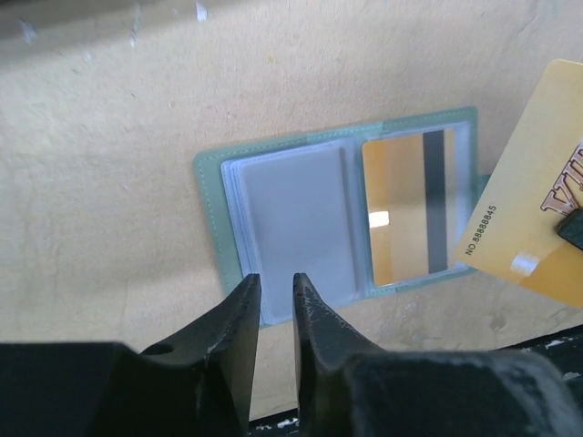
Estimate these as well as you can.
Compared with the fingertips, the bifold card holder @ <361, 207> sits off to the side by 4.5 cm to the right.
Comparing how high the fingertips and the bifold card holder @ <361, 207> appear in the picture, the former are lower.
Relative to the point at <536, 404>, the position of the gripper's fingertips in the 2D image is higher.
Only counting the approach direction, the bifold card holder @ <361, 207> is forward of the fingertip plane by 5.9 cm.
